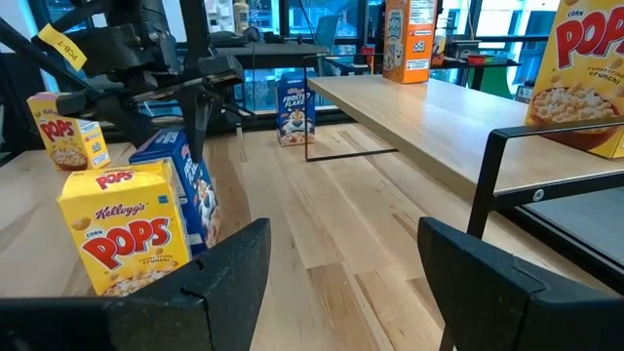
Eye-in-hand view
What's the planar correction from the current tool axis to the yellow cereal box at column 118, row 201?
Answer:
To line the gripper up with the yellow cereal box at column 118, row 201 in its own frame, it should move 15.8 centimetres to the left and 4.3 centimetres down.
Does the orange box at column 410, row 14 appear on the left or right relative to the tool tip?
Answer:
Right, judging by the image.
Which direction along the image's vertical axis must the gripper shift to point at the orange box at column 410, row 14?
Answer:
Up, toward the orange box at column 410, row 14.
